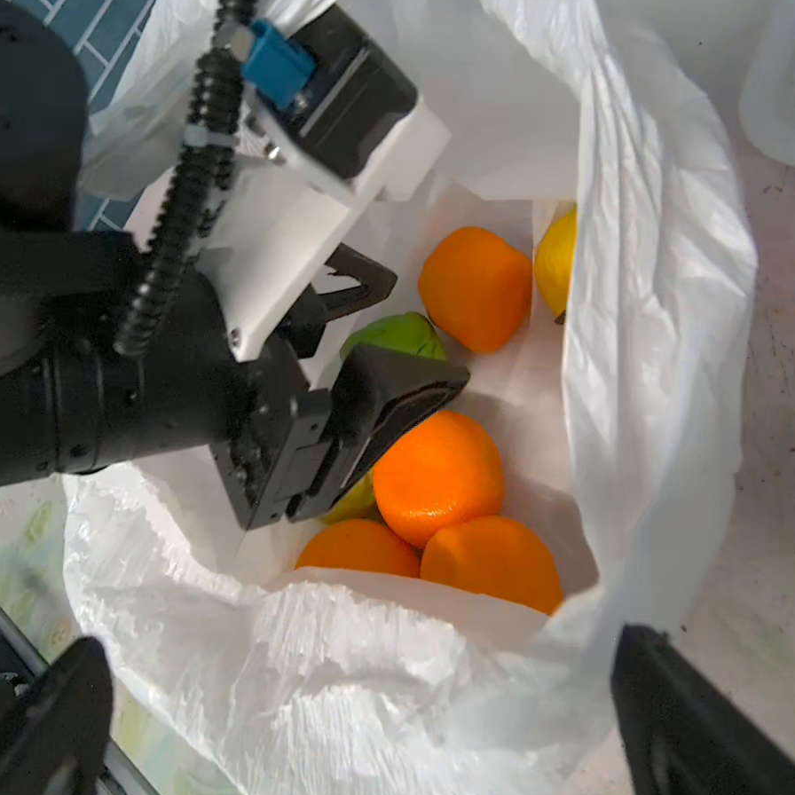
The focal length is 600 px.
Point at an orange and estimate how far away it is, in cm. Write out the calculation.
Pixel: (442, 469)
Edges: (376, 503), (497, 449)
Size in the image = √((497 - 376)² + (503 - 449)²) = 133 px
True size ≈ 6.3 cm
Distance = focal length × true size / size in the image = 600 × 6.3 / 133 = 28.4 cm
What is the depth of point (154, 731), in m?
0.41
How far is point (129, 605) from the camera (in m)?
0.23
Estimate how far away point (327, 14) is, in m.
0.14
